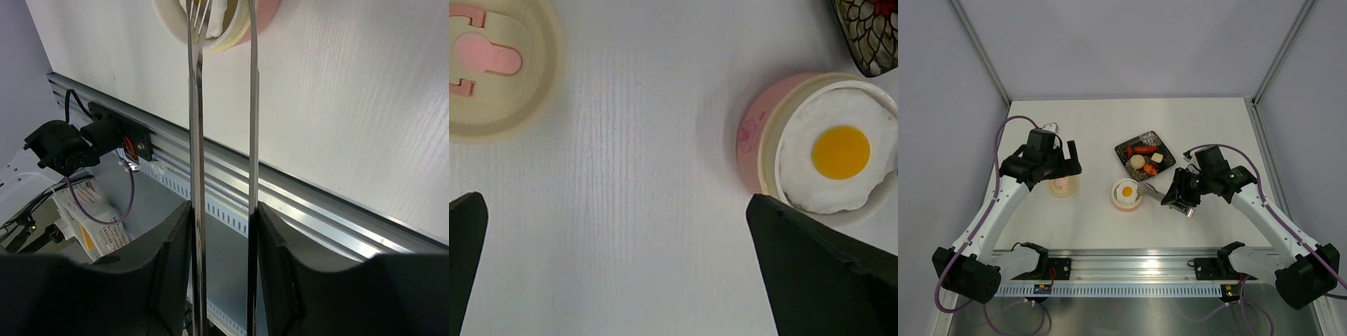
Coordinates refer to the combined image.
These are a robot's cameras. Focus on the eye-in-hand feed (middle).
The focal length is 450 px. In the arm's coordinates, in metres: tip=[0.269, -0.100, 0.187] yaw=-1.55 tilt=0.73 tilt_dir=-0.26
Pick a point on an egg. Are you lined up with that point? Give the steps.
Egg: pixel (839, 149)
Spot straight below the gripper: (560, 132)
Error right in the image ≈ 0.189 m
Error up in the image ≈ -0.009 m
Image right, in the arm's axes = (cos(yaw), sin(yaw)) = (cos(-1.55), sin(-1.55)) = (0.021, -1.000)
Image up, in the arm's axes = (-sin(yaw), cos(yaw)) = (1.000, 0.021)
Move = error right × image right + error up × image up = 0.189 × (0.021, -1.000) + (-0.009) × (1.000, 0.021) = (-0.005, -0.189) m
Goal = tip + move = (0.269, -0.100) + (-0.005, -0.189) = (0.264, -0.289) m
Length of the move = √((-0.005)² + (-0.189)²) = 0.189 m
Lined up (within 0.02 m)? 0.189 ≥ 0.02, so no
